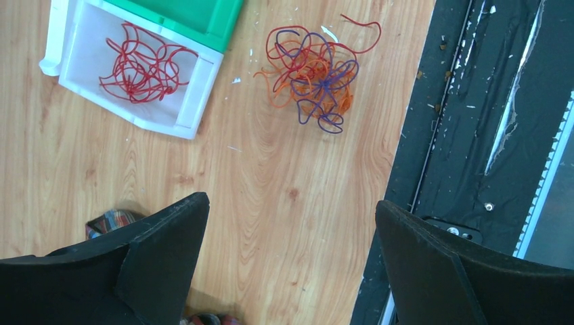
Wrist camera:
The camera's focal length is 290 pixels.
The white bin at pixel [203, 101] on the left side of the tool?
yes
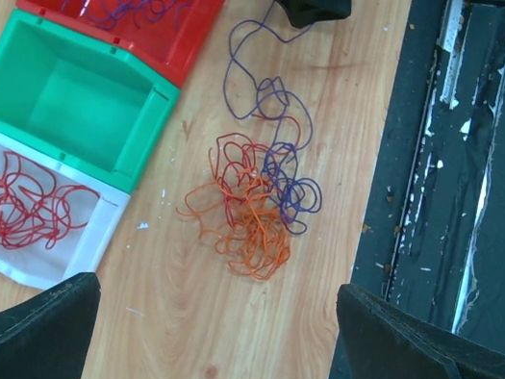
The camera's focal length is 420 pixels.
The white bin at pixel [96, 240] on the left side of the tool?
yes
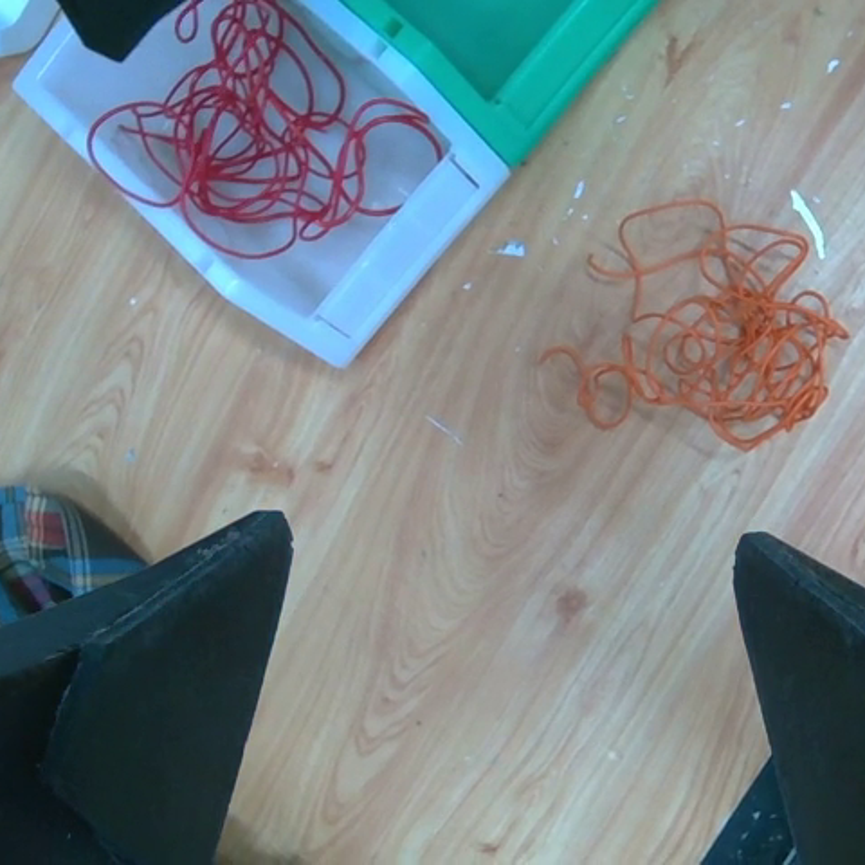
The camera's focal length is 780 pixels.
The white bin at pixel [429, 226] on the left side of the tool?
yes
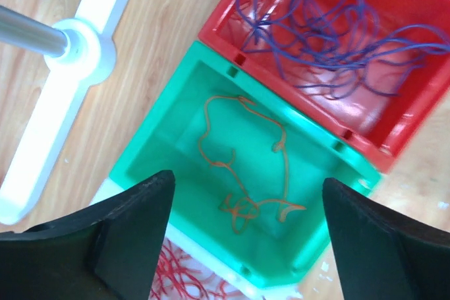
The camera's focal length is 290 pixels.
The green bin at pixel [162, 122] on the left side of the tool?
yes
